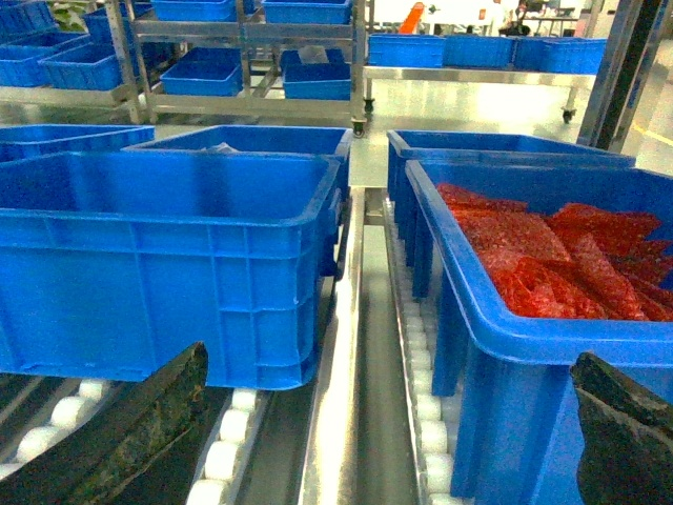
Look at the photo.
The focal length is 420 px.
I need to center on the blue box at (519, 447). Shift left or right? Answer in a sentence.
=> The blue box at (519, 447) is positioned to the gripper's right.
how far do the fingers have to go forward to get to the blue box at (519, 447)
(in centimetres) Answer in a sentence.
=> Counting only the direction the gripper points, the blue box at (519, 447) is ahead of the jaw tips by 7.4 cm.
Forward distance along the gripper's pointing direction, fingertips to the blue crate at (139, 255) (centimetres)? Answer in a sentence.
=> Only counting the approach direction, the blue crate at (139, 255) is forward of the fingertip plane by 21.2 cm.
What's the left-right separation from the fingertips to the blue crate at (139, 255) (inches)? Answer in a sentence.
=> With respect to the gripper tips, the lateral displacement of the blue crate at (139, 255) is 6.8 in left.
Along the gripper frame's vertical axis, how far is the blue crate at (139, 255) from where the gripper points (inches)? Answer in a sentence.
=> The up/down move of the end effector in its own frame that lines it up with the blue crate at (139, 255) is 3.7 in down.
